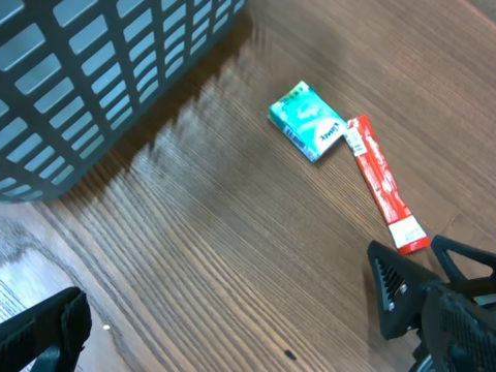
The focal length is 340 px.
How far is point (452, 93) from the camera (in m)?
0.422
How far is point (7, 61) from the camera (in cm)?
15.6
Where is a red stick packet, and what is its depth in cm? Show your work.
Position in the image: (411, 239)
Edges: (351, 120), (416, 251)
Span in pixels = √((416 − 351)² + (251 − 120)²) = 146 px
Actual span ≈ 15.7 cm
Distance from the camera = focal length × actual span / span in pixels = 340 × 15.7 / 146 = 36.6 cm
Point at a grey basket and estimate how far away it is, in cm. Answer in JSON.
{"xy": [51, 70], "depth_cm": 18.3}
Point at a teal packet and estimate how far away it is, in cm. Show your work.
Position in the image: (303, 117)
Edges: (284, 97), (331, 145)
Span in pixels = √((331 − 284)² + (145 − 97)²) = 67 px
Actual span ≈ 7.1 cm
Distance from the camera = focal length × actual span / span in pixels = 340 × 7.1 / 67 = 36.0 cm
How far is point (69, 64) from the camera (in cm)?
19.2
